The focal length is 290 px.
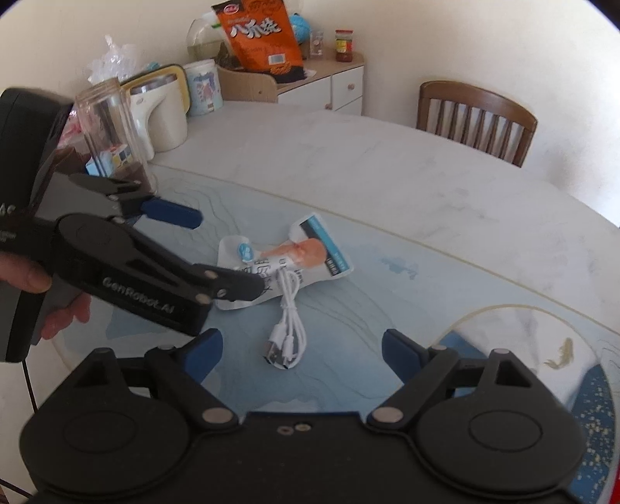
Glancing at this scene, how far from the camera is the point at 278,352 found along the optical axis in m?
0.194

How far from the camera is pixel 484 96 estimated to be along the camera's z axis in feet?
2.309

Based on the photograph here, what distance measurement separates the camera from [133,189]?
20.2 cm

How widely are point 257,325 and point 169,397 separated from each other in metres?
0.157

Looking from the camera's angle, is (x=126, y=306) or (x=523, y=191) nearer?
(x=126, y=306)

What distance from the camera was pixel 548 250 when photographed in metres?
0.260

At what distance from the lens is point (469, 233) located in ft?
0.919

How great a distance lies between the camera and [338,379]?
0.189 meters

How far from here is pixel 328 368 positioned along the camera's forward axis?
19.5 centimetres

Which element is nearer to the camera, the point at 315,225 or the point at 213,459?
the point at 213,459

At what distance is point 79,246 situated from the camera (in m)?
0.095

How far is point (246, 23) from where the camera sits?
1.568ft

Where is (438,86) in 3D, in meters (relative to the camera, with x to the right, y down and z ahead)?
(0.443, -0.589, 0.740)

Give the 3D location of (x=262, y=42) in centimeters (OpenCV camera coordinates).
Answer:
(-9.5, -52.4, 52.6)

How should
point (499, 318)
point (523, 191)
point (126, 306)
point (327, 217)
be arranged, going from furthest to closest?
point (523, 191) > point (327, 217) > point (499, 318) > point (126, 306)

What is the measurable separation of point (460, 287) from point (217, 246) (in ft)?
0.775

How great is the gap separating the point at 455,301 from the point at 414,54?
1016 millimetres

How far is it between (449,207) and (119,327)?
373 millimetres

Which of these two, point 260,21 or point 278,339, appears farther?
point 260,21

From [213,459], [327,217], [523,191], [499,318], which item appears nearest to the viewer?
[213,459]

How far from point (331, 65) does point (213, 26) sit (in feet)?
1.484

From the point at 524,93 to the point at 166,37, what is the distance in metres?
1.147

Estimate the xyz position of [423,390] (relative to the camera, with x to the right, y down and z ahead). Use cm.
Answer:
(3.0, 3.1, 6.3)
